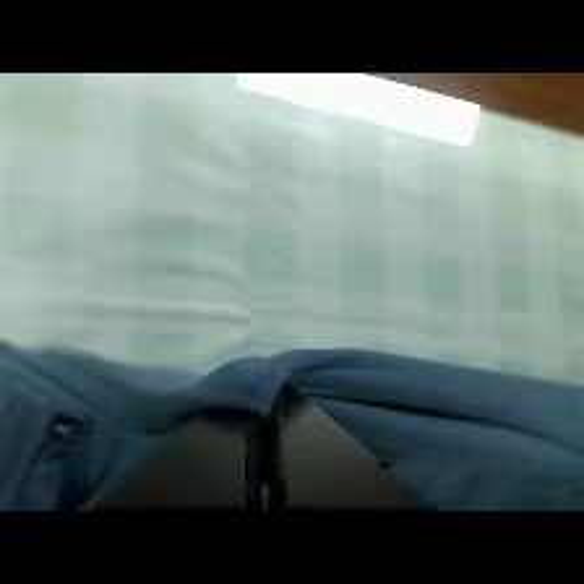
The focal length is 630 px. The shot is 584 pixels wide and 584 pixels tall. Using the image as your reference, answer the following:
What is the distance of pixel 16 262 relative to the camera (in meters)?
0.360

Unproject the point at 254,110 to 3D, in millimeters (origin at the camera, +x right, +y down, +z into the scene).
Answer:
(-13, -136, 445)

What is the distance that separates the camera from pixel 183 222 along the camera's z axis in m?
0.408

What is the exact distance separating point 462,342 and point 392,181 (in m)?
0.138

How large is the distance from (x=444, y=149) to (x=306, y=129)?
0.127 metres

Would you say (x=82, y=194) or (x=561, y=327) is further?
(x=561, y=327)

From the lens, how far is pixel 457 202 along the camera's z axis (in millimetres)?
511

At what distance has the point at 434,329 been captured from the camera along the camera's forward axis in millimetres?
482

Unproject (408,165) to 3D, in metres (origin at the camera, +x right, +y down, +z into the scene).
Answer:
(0.107, -0.108, 0.496)

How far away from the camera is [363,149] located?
480 mm

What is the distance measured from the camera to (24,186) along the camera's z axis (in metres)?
0.369

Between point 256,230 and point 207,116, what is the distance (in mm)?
86

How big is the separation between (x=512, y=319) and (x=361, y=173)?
6.97 inches

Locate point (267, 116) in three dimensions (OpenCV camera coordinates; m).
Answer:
(-0.004, -0.134, 0.449)

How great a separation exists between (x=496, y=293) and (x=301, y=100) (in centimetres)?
22.2

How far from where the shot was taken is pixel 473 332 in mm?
498

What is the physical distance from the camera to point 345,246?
46.0 centimetres

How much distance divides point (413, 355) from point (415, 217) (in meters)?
0.109

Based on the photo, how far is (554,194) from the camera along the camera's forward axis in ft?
1.827

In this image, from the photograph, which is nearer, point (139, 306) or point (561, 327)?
point (139, 306)
